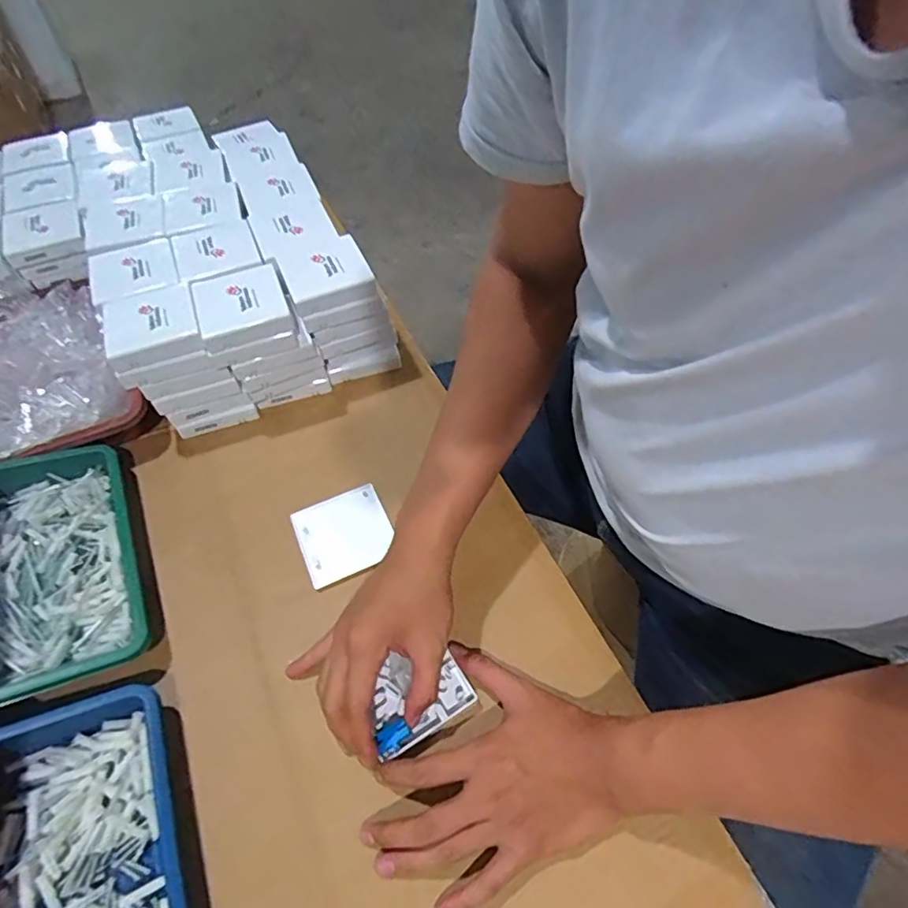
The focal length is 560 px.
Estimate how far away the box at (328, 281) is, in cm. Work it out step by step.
Edge pixels: (285, 285), (368, 265)
Actual size ~ 9.0 cm
Apparent size = sqrt((368 - 285)**2 + (285 - 265)**2) = 85 px
Depth = focal length * actual size / apparent size = 560 * 9.0 / 85 = 59.3 cm
